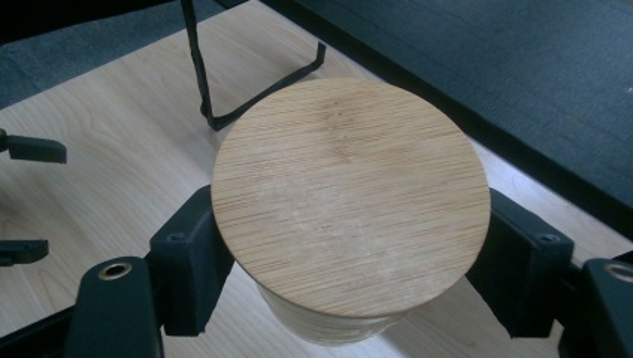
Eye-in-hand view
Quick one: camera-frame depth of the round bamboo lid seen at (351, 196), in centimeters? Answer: 7.6 cm
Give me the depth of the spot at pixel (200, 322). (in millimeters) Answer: 74 mm
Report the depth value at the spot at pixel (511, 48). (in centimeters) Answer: 18.3 cm
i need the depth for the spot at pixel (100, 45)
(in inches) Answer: 50.8 in
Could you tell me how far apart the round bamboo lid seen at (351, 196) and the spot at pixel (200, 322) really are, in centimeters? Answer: 4.5 cm
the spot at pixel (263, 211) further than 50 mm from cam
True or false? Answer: true
